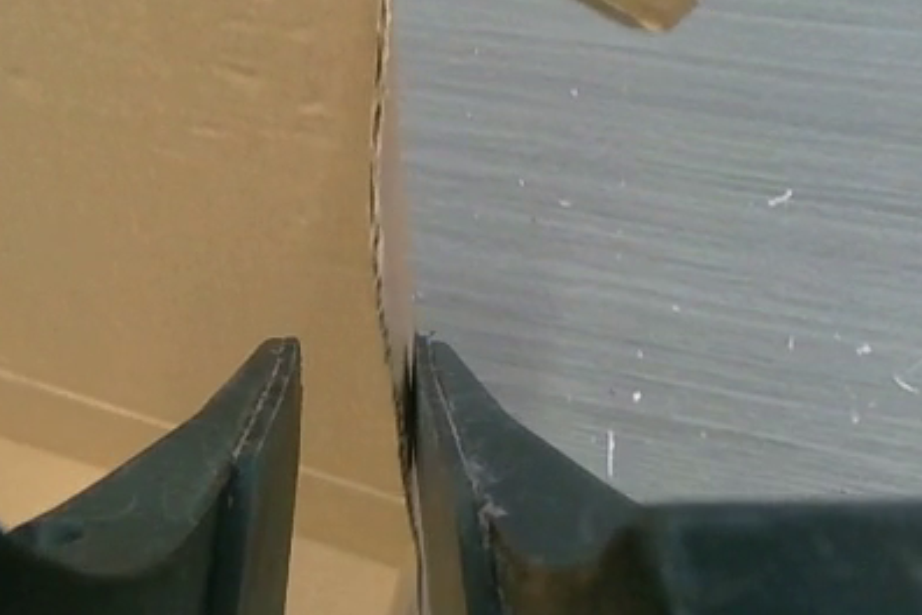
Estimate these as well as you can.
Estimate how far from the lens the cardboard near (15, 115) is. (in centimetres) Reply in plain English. Along the camera's viewing axis, the cardboard is 19.4 cm out.
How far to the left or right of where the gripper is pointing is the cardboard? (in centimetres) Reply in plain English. Compared with the fingertips, the cardboard sits off to the side by 7.2 cm left.
